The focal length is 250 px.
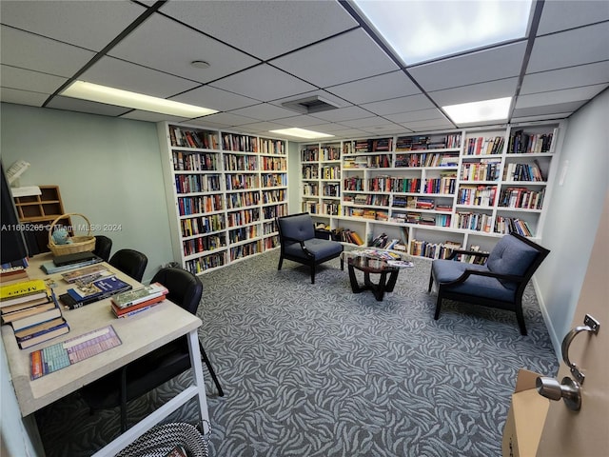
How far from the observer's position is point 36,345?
3.74 ft

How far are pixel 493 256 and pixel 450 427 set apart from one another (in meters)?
1.92

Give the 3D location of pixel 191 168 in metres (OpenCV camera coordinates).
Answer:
(-1.62, -0.87, 3.62)

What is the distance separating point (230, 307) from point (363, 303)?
1526mm

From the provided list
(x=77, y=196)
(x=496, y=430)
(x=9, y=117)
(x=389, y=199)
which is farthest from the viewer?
(x=389, y=199)

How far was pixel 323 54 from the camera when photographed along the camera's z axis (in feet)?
4.74

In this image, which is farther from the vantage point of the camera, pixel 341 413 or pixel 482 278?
pixel 482 278

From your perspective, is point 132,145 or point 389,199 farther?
point 389,199

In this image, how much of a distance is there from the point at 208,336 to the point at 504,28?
2.93 metres

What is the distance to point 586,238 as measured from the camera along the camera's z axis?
1.94m

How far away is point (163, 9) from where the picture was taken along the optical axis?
105cm

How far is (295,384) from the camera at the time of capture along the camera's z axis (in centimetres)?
182

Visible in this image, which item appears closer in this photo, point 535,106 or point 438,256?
point 535,106

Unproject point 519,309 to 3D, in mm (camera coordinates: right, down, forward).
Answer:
(1953, 740, 2293)

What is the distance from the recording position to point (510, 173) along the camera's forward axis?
11.5ft

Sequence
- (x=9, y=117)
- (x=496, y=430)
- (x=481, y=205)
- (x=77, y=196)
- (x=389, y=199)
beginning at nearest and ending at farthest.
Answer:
(x=496, y=430)
(x=9, y=117)
(x=77, y=196)
(x=481, y=205)
(x=389, y=199)

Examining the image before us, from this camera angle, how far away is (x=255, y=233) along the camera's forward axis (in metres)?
4.69

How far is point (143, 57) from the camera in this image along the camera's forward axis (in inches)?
58.1

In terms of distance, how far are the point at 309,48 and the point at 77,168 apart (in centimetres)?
289

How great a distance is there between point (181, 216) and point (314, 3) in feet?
10.4

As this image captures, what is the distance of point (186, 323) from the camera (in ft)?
4.20

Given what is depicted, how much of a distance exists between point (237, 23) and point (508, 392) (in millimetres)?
2732

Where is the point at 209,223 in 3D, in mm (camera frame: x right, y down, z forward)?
(-1473, -81, 3920)
